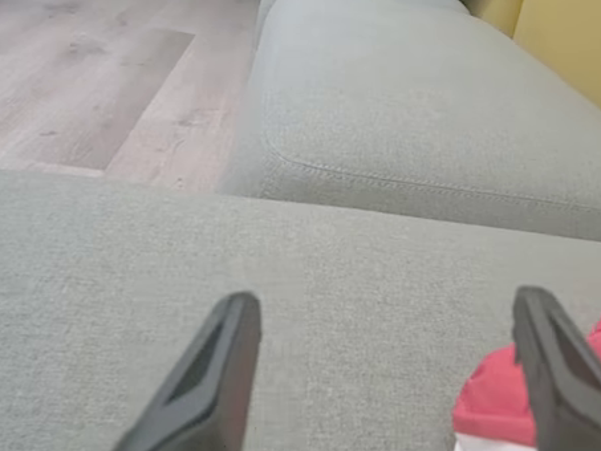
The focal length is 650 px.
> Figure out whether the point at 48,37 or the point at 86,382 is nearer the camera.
The point at 86,382, I think.
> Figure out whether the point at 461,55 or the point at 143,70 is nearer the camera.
The point at 461,55, I think.
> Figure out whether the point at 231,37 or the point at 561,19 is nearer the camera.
The point at 561,19, I think.
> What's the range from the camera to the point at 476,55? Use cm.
Maybe 110 centimeters.
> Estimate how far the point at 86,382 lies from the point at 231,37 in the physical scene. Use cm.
The distance is about 229 centimeters.
